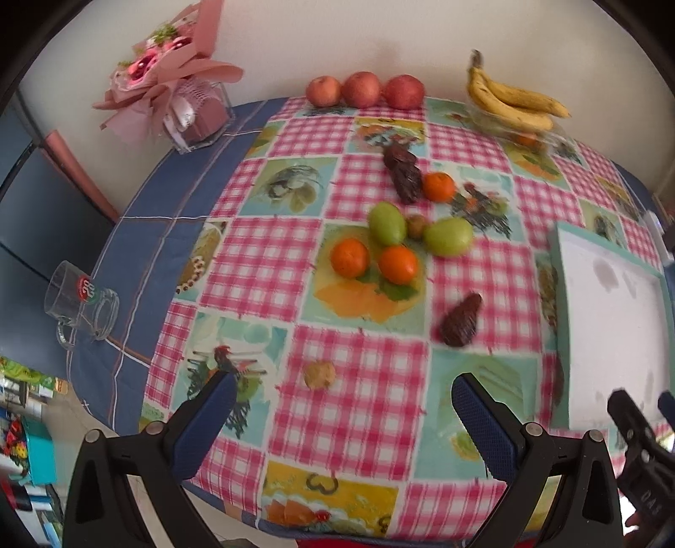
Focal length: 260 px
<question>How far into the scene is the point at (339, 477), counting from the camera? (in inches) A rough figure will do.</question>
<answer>7 inches.</answer>
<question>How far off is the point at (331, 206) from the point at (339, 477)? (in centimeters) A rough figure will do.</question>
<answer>Close to 28 centimeters.</answer>
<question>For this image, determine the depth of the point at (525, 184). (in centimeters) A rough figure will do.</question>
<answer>Roughly 27 centimeters from the viewpoint.</answer>
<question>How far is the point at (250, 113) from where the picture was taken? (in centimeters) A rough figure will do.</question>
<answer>The camera is 45 centimeters from the point at (250, 113).</answer>
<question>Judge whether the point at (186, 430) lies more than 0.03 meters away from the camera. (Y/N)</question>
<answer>Y.</answer>
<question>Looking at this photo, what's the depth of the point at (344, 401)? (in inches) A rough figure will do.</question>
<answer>8 inches.</answer>
